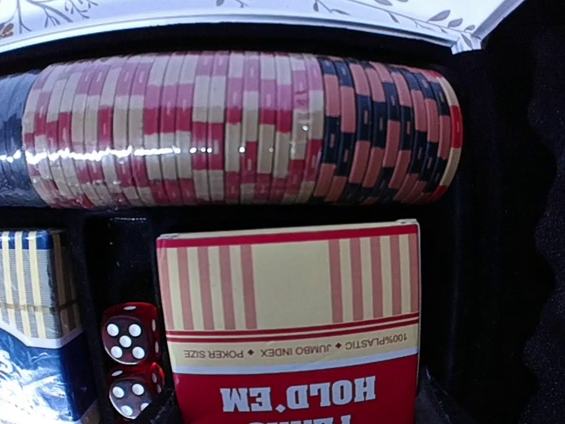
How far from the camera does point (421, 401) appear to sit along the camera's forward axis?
7.6cm

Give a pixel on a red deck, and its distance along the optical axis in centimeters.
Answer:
(295,330), 7.6 centimeters

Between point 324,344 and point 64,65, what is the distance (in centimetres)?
9.2

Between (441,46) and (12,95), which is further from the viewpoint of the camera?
(441,46)

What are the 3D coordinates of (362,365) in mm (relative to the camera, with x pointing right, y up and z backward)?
(19, -38, -76)

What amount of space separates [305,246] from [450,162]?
0.04m

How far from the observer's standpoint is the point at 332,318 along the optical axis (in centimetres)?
7.7

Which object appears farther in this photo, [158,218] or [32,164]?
[158,218]

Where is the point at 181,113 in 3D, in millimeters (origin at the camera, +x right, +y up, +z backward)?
(-20, 20, -65)

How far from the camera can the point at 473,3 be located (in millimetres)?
123

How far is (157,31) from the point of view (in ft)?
0.26

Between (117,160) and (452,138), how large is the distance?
0.07 meters

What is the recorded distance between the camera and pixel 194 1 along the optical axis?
108 millimetres

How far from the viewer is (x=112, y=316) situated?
0.09 meters

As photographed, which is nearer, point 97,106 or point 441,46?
point 97,106

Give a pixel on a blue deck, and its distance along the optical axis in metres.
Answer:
[25, 330], 0.072 metres

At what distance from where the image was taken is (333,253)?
78 millimetres

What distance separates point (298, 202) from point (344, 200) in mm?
11

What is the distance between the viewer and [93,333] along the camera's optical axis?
0.09 m
